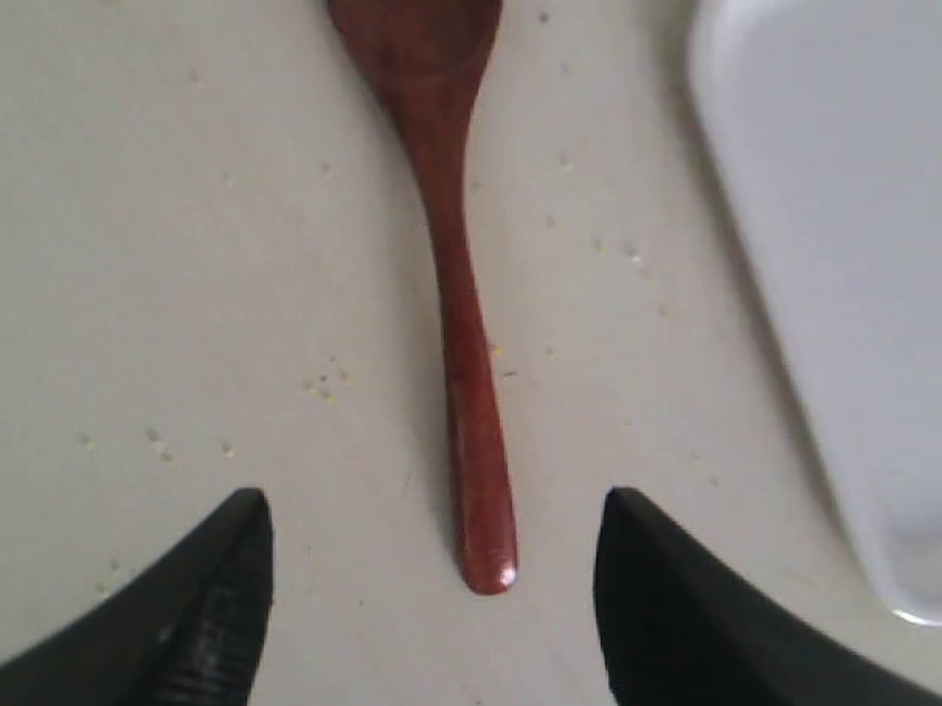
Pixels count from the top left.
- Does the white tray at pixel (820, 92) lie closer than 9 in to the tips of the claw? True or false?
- True.
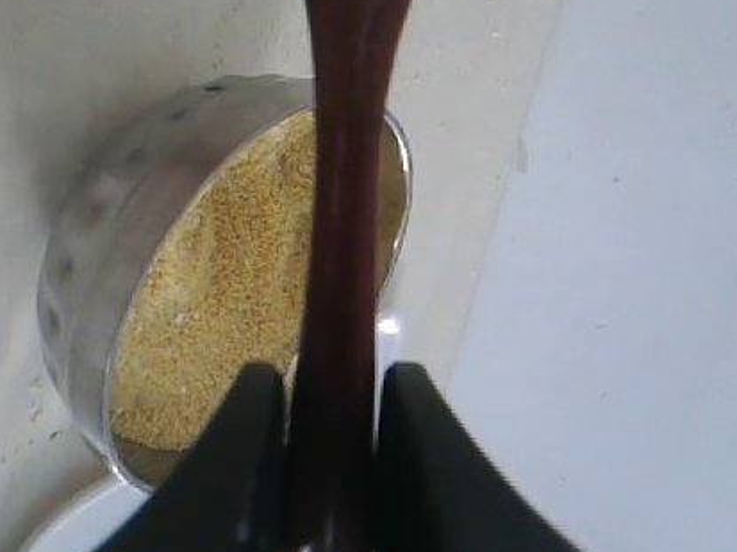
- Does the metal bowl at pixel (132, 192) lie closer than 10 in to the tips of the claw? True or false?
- True.
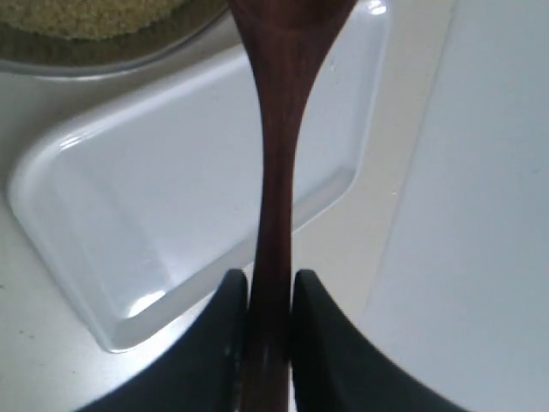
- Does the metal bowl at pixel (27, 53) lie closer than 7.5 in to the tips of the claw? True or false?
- True.
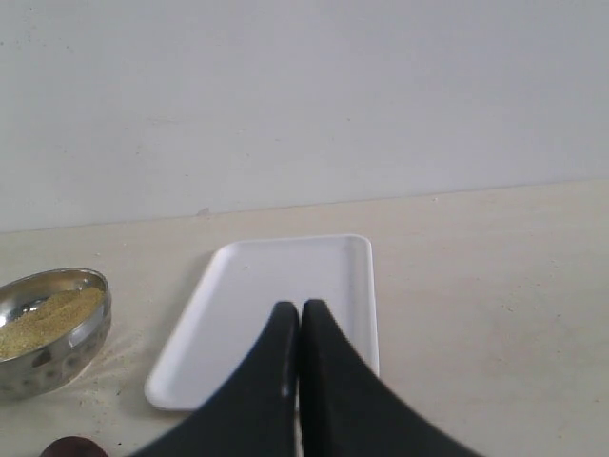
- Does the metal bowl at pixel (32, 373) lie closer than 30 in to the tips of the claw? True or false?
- True.
